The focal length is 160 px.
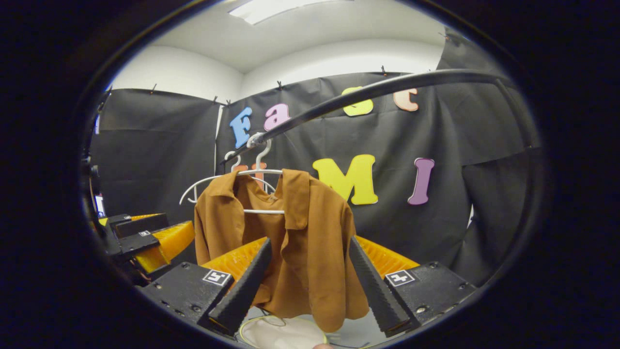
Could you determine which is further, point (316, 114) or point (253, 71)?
point (253, 71)

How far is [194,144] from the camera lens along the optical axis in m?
0.94

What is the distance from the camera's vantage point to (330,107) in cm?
19.4

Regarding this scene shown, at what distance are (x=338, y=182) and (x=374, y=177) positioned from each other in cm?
20.9

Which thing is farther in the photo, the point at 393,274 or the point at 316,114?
the point at 316,114

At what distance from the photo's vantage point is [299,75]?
1283 millimetres

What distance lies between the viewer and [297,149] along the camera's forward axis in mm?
970

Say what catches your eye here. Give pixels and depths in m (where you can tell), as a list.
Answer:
- rail (387,87): 0.130 m
- hamper (281,334)
- shirt (300,252): 0.321 m

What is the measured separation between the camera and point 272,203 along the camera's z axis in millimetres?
378

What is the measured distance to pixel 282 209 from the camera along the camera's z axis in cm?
35.3

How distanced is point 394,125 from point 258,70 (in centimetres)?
189.1

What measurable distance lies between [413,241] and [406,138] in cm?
72.1

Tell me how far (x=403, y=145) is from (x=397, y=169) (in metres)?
0.17

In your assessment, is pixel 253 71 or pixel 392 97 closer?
pixel 392 97

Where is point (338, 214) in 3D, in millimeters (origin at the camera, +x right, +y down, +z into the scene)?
(58, 87, 312)

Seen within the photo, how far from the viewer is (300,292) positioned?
341 mm

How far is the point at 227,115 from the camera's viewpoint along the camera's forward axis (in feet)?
3.94

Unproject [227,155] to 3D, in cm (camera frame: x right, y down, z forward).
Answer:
(-32.0, -9.7, 52.6)
